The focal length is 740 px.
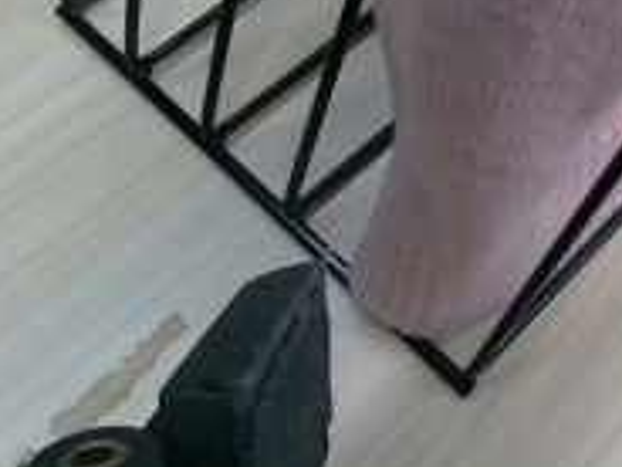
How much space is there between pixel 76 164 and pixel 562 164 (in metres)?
0.148

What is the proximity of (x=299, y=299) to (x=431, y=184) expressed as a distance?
39mm

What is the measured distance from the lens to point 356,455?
0.578 feet

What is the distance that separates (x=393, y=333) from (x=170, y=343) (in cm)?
5.5

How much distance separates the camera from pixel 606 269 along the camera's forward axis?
0.187 m

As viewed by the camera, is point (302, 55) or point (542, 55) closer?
point (542, 55)

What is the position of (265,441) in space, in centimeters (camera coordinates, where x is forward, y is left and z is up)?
(7.6, 0.4, -2.1)

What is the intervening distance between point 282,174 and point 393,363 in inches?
2.42

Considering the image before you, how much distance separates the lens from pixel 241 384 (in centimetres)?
7.4

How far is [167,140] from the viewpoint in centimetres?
21.7

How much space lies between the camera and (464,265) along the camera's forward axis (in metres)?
0.137

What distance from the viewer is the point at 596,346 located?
17.9cm

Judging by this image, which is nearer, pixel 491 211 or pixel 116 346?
pixel 491 211

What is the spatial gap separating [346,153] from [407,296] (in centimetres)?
6.0

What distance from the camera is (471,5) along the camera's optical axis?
0.091 m

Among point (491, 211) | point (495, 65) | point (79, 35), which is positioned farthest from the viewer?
point (79, 35)

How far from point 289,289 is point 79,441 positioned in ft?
0.103

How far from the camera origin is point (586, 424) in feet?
0.562

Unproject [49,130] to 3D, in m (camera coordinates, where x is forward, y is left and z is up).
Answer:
(0.223, 0.070, 0.028)

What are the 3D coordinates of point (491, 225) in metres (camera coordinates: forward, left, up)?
(0.121, -0.030, 0.002)

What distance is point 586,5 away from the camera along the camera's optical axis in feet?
0.272

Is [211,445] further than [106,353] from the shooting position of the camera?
No

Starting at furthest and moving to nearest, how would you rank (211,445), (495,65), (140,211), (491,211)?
(140,211), (491,211), (495,65), (211,445)
